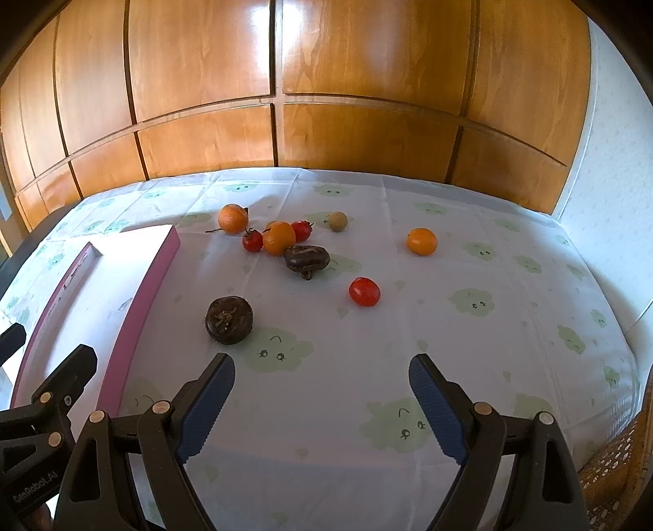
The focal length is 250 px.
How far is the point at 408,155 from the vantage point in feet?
1.488

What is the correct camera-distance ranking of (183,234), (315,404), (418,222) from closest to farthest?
(315,404) < (183,234) < (418,222)

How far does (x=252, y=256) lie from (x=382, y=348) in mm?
181

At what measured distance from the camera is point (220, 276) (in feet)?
0.868

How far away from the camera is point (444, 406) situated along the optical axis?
0.072 meters

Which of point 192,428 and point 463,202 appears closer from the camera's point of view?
point 192,428

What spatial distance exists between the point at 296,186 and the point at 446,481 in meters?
0.459

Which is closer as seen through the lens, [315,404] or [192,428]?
[192,428]

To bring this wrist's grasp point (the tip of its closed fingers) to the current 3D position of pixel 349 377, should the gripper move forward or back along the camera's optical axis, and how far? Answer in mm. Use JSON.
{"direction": "forward", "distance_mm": 64}

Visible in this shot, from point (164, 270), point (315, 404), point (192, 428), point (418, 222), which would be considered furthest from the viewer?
point (418, 222)

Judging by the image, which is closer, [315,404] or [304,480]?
[304,480]

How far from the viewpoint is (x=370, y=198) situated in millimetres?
403

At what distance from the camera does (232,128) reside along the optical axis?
1.428ft

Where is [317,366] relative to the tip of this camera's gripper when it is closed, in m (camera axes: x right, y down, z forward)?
(-0.004, 0.030, 0.070)

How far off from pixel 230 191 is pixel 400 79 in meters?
0.390

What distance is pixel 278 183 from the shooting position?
0.428 m

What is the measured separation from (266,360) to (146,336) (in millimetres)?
129

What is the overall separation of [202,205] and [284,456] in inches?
15.15

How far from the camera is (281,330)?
22.2 centimetres

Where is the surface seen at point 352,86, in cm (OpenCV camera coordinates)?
(5.8, -37.7, 36.2)

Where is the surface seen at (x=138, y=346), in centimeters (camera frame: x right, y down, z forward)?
(-17.9, 5.9, 19.3)

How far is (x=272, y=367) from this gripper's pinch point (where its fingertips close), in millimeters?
85

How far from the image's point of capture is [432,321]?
236 millimetres

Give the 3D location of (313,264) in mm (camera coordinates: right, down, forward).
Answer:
(-8, -22, 251)

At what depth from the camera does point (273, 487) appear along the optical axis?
12.8 cm

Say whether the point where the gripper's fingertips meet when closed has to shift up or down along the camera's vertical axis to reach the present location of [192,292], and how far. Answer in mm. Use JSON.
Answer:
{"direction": "up", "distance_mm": 29}

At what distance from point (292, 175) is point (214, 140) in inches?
8.23
